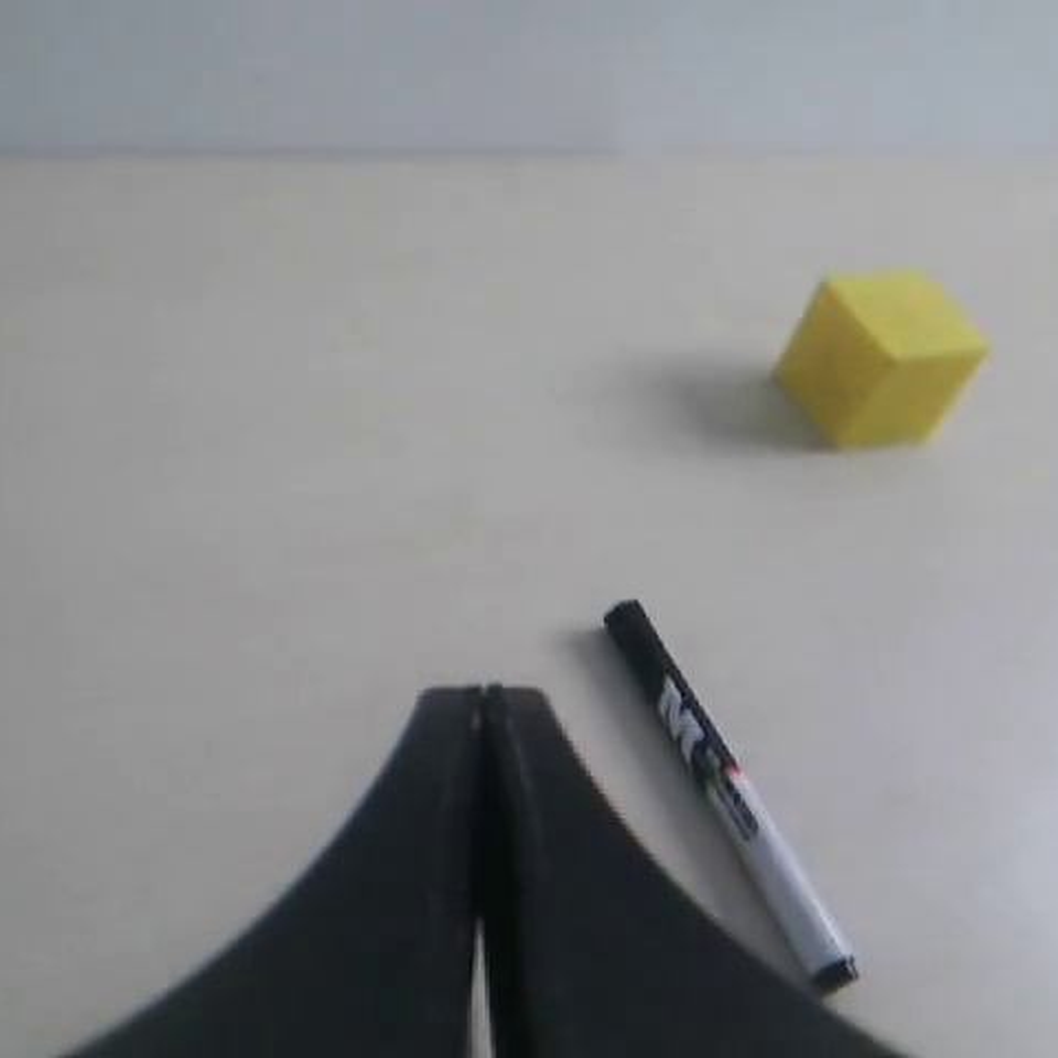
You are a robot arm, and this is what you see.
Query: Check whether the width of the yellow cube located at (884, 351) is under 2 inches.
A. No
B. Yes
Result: A
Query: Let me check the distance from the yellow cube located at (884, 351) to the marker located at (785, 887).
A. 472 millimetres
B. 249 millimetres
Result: B
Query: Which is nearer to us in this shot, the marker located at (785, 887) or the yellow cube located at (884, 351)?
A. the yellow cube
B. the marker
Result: B
